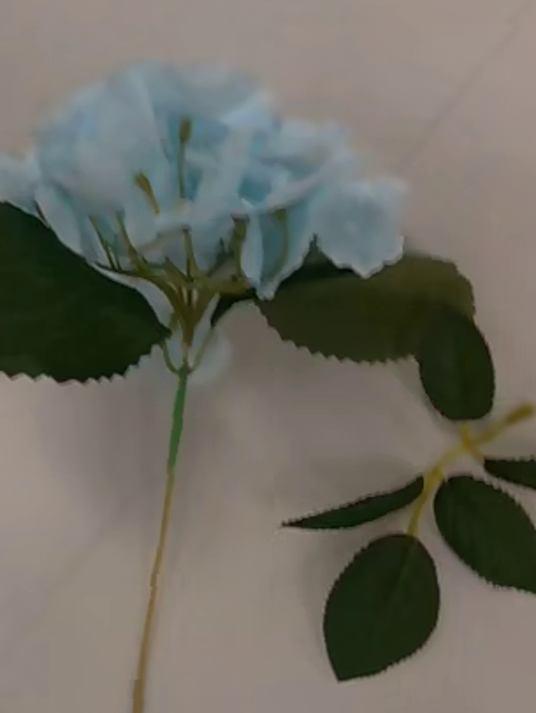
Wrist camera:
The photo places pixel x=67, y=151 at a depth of 0.25m.
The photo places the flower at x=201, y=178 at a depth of 0.23m.
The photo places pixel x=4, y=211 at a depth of 0.26m.
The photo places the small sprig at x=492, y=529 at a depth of 0.27m.
